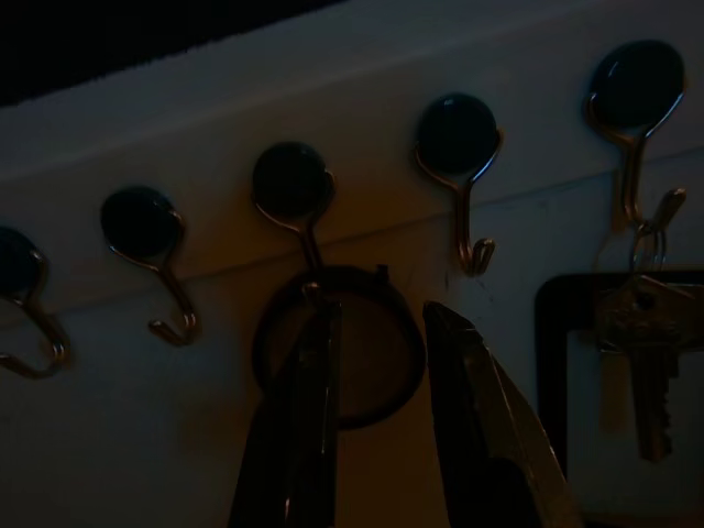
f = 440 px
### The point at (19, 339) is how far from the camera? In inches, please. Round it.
Around 5 inches.

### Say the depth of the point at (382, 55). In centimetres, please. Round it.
10 centimetres, roughly.

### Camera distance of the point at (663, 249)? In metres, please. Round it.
Depth: 0.12 metres.

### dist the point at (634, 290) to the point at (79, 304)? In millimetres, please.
My estimate is 153 millimetres.

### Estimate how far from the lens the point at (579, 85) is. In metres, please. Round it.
Somewhere near 0.10 metres.

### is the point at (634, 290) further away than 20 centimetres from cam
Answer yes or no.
No

